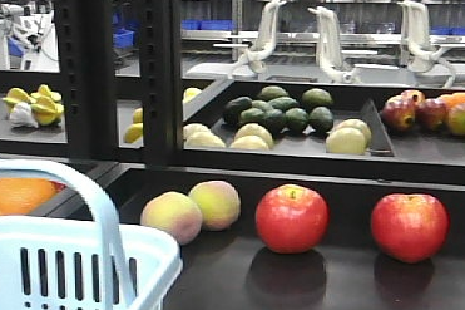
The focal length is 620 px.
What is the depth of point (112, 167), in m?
0.97
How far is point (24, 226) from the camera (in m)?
0.53
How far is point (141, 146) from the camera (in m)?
1.08
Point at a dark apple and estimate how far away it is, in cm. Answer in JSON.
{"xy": [430, 113], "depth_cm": 144.3}
